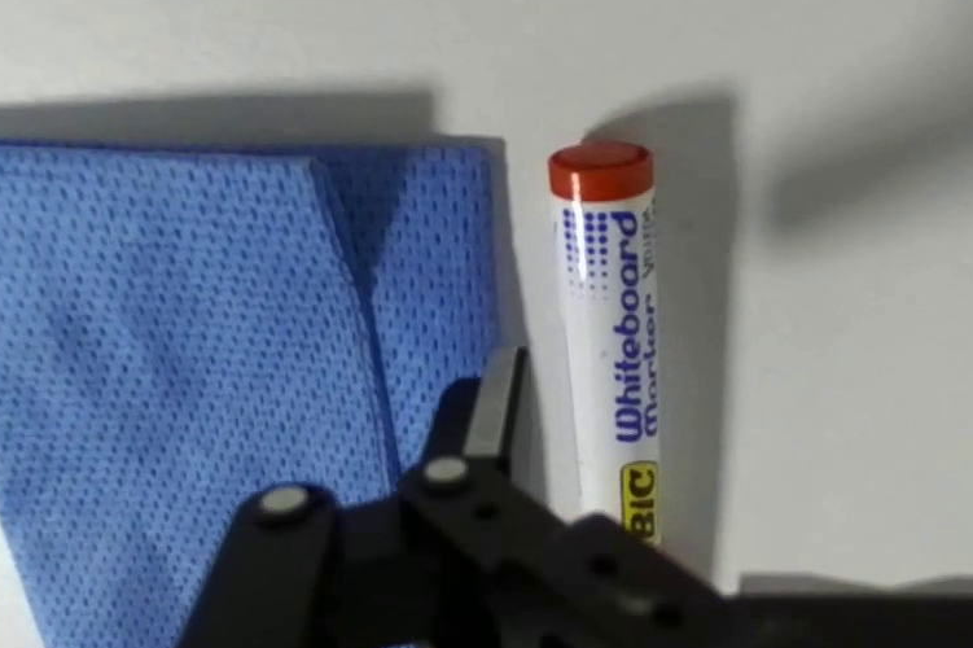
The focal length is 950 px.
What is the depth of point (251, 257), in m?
0.194
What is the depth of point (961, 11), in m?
0.171
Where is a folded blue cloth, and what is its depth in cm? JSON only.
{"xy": [113, 351], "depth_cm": 21.4}
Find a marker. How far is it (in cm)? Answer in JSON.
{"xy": [608, 325], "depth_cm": 18.4}
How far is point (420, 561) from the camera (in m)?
0.112
